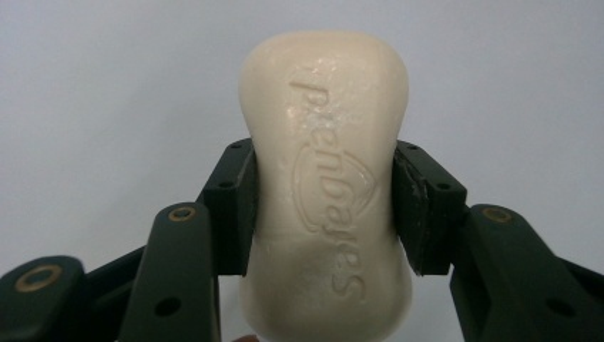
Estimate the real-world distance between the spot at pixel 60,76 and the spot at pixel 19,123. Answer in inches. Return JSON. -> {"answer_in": 1.2}
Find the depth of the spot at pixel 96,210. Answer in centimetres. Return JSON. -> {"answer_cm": 14.2}
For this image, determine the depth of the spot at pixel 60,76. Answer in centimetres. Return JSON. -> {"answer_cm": 15.2}
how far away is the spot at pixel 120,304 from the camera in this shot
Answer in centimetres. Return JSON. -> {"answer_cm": 6.3}
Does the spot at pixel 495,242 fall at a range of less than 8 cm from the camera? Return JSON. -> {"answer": true}
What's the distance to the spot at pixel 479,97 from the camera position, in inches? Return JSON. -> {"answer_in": 6.3}
